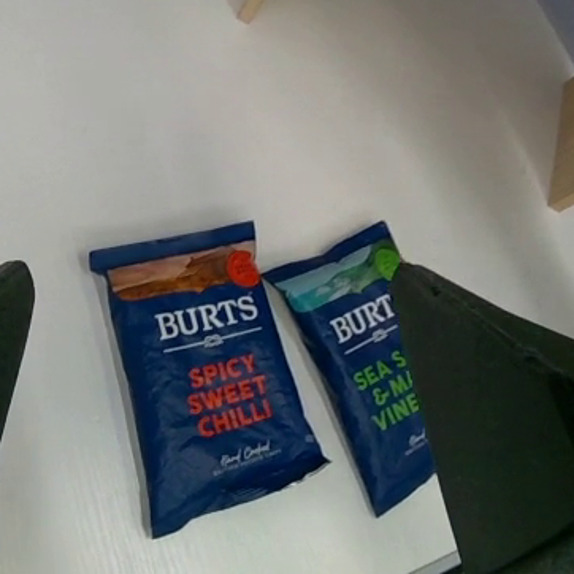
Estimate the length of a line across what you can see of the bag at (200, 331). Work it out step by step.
True size ≈ 19.1 cm
Endpoints: (179, 236), (240, 502)
Size in the image = sqrt((240 - 179)^2 + (502 - 236)^2) = 273 px
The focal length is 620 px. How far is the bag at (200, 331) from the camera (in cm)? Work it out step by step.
Depth = focal length * true size / size in the image = 620 * 19.1 / 273 = 43.4 cm
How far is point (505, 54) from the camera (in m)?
0.742
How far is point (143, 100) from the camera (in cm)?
54.3
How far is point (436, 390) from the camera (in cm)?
12.2
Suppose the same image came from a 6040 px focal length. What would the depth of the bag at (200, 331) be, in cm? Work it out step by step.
Depth = focal length * true size / size in the image = 6040 * 19.1 / 273 = 422.6 cm
